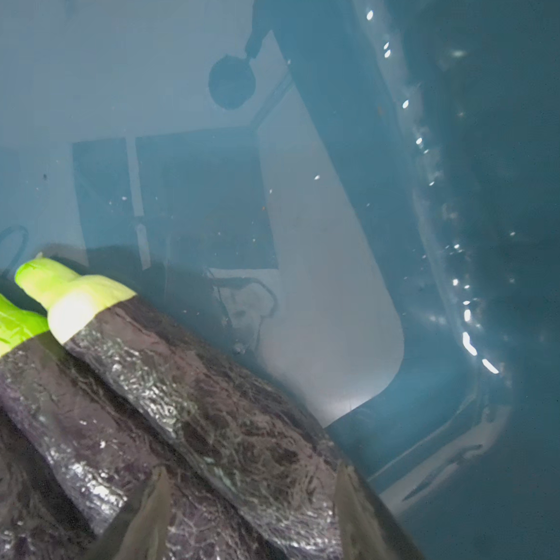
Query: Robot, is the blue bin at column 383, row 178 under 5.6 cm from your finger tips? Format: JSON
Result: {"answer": false}
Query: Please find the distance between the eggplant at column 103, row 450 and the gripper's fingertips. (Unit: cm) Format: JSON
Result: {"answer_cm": 4.7}
